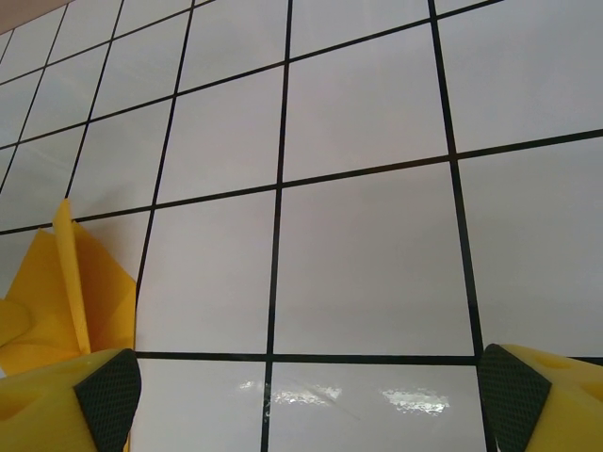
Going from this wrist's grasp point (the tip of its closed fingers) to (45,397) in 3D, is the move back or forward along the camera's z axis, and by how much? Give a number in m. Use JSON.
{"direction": "back", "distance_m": 0.026}

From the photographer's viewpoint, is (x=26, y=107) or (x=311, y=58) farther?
(x=26, y=107)

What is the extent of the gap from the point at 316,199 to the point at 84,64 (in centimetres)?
32.0

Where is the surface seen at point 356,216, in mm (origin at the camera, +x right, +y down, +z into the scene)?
(30, -8, 202)

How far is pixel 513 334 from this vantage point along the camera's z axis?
6.12 inches

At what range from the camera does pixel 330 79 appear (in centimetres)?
24.4

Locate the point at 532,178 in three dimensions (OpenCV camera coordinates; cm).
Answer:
(11.0, -2.4, 17.4)

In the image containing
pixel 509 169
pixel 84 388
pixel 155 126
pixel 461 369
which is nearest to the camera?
pixel 84 388

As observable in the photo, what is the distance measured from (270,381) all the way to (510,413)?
5.09 inches

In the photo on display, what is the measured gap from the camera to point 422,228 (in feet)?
0.611

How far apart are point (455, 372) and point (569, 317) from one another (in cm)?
5.1

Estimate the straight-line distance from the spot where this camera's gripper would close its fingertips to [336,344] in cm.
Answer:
9.3

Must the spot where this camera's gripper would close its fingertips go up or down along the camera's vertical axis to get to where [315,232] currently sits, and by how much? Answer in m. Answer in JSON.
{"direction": "up", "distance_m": 0.033}

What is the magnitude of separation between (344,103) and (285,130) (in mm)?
41

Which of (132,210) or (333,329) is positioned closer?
(333,329)

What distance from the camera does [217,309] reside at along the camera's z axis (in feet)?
0.707

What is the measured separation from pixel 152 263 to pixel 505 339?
208mm

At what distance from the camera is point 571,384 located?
6.8 cm

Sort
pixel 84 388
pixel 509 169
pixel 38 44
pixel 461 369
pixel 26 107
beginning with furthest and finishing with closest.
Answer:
pixel 38 44 → pixel 26 107 → pixel 509 169 → pixel 461 369 → pixel 84 388

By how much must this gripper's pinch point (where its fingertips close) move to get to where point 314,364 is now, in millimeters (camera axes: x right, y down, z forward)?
(4, 32, 90)

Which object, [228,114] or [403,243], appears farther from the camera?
[228,114]

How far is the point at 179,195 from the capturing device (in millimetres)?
259

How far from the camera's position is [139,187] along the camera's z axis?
27.8 centimetres

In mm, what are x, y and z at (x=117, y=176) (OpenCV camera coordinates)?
(-146, -42, 293)

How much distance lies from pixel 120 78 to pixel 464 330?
1.152 ft

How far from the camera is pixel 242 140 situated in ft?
0.835

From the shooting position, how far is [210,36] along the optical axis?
0.311 m
